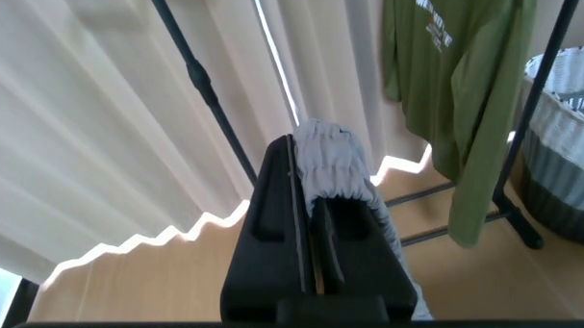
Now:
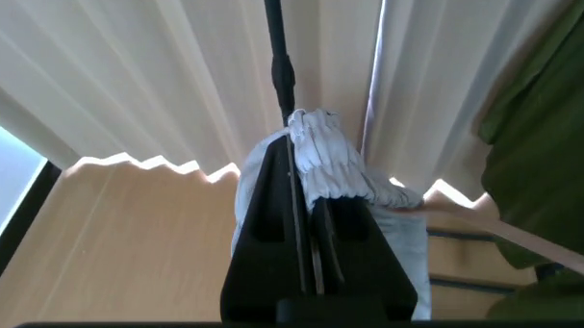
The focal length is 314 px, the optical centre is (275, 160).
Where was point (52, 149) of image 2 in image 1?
[25, 265]
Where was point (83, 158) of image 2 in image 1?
[59, 264]
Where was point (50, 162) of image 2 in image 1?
[25, 279]
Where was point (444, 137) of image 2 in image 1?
[365, 112]
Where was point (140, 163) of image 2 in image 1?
[118, 248]
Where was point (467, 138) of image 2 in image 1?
[385, 109]
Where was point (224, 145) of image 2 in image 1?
[192, 197]
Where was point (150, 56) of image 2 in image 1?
[97, 128]
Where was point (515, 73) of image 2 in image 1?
[384, 40]
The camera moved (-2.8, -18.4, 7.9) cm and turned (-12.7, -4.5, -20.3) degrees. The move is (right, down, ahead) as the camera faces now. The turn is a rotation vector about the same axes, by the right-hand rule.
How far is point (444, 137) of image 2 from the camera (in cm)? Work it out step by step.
Same point in image 1: (365, 112)
Lens distortion: small
Without the rotation = (365, 112) rotated by (12.7, 4.5, 20.3) degrees = (422, 79)
Disparity in y = 79 - 137 = -58 px
Pixels from centre = 79 - 160 = -81 px
Depth = (focal length * move down - pixels from centre * move ahead) / disparity = (314 * (-18.4) - (-81) * 7.9) / (-58) = (-5777.6 - (-639.9)) / (-58) = -5137.7 / (-58) = 88.6 cm
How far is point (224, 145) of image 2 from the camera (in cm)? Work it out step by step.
Same point in image 1: (192, 197)
Lens distortion: small
Without the rotation = (192, 197) rotated by (12.7, 4.5, 20.3) degrees = (222, 102)
Disparity in y = 102 - 145 = -43 px
Pixels from centre = 102 - 160 = -58 px
Depth = (focal length * move down - pixels from centre * move ahead) / disparity = (314 * (-18.4) - (-58) * 7.9) / (-43) = (-5777.6 - (-458.2)) / (-43) = -5319.4 / (-43) = 123.7 cm
